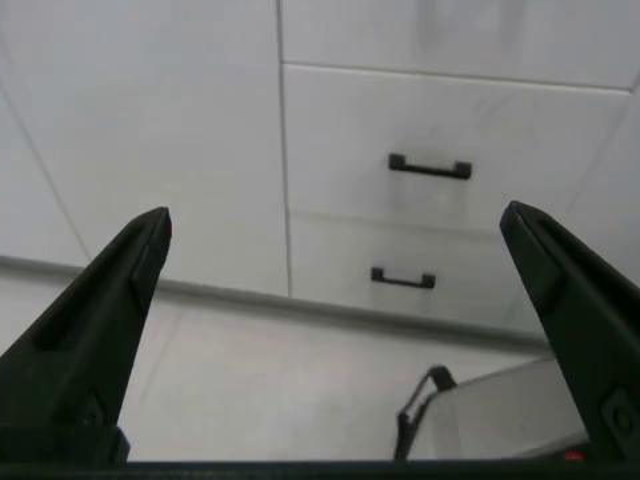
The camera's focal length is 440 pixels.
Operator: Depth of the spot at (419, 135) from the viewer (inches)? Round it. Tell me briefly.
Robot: The spot at (419, 135) is at a depth of 21 inches.
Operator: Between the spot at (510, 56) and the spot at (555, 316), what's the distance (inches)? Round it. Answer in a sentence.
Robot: The Euclidean distance from the spot at (510, 56) to the spot at (555, 316) measures 17 inches.
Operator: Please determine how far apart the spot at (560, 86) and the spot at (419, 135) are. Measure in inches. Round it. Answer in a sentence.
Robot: A string stretched from the spot at (560, 86) to the spot at (419, 135) would measure 6 inches.
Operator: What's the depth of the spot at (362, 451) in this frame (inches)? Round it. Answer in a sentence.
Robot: The distance between the lens and the spot at (362, 451) is 28 inches.
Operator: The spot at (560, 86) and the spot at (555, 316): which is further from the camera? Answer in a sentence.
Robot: Between the spot at (555, 316) and the spot at (560, 86), the one that lies farther from the camera is the spot at (560, 86).
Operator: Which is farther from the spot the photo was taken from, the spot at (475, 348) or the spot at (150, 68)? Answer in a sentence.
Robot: Between the spot at (475, 348) and the spot at (150, 68), the more distant from the lens is the spot at (475, 348).
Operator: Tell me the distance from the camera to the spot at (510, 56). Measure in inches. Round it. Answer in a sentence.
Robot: The distance between the lens and the spot at (510, 56) is 18 inches.
